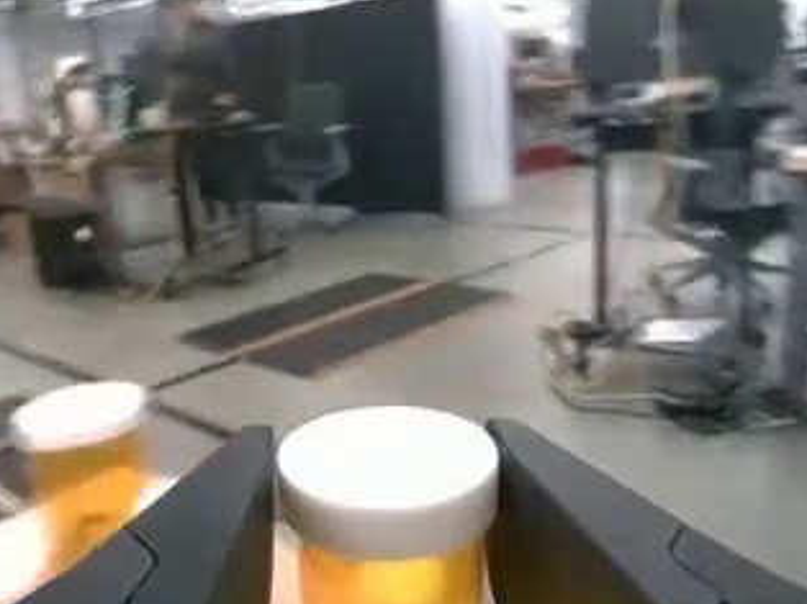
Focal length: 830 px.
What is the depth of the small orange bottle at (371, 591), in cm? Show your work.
Real span ≈ 2.1 cm
Edge pixels: (301, 591), (481, 591)
Span in pixels = 481 − 301 = 180 px
Depth = focal length × real span / span in pixels = 830 × 2.1 / 180 = 9.7 cm
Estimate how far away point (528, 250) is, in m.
4.888
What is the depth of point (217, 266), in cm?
500.8
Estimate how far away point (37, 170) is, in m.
5.410
